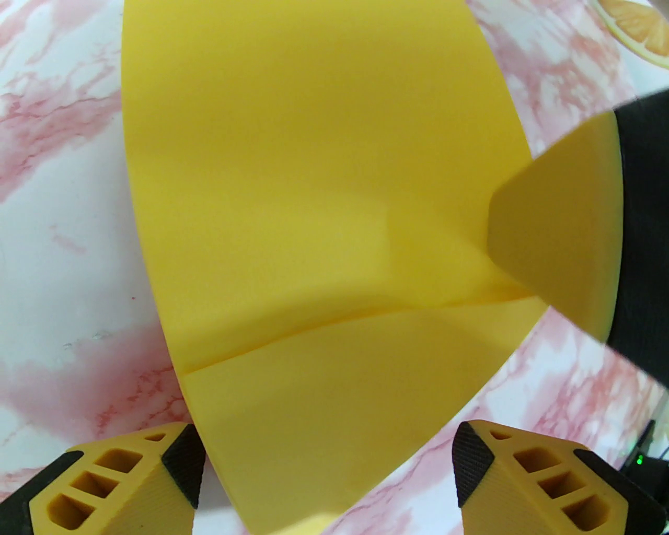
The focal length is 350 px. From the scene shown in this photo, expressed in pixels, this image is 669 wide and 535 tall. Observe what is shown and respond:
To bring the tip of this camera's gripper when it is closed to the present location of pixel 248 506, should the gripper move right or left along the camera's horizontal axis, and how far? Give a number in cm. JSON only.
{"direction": "left", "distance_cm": 1.7}

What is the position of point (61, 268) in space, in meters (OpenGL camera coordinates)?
(-0.077, 0.000, -0.081)

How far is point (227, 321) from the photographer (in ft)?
0.245

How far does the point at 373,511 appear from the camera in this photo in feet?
0.370

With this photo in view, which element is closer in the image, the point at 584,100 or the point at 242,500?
the point at 242,500

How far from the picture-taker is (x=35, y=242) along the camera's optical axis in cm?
7.8

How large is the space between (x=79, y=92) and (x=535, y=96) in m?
0.230

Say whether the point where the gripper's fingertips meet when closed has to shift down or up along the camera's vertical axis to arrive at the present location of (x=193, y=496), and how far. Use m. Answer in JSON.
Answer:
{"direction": "down", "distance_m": 0.020}

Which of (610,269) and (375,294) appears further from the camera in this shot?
(375,294)

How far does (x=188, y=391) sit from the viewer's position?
74 mm

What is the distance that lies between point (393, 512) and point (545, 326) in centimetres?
11.6

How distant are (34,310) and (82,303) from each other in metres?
0.018

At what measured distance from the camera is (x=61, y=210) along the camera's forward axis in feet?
0.268

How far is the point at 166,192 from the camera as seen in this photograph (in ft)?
0.225

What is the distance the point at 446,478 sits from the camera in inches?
4.94

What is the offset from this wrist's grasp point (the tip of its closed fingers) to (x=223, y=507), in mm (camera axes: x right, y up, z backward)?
(-28, -34, -2)

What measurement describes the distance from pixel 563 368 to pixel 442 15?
18.4 cm

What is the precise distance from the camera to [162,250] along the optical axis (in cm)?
6.9

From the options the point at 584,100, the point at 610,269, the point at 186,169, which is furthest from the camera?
the point at 584,100

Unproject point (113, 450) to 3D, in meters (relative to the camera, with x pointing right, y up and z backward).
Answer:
(-0.053, -0.045, -0.067)

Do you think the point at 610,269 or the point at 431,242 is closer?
the point at 610,269

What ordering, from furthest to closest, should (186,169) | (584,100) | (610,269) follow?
1. (584,100)
2. (186,169)
3. (610,269)

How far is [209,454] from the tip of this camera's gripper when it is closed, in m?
0.028

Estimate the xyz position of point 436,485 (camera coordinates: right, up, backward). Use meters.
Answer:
(0.048, -0.092, -0.124)

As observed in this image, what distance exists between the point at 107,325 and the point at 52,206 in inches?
1.61

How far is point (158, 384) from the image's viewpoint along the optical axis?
9.1cm

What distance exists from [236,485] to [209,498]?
2.3cm
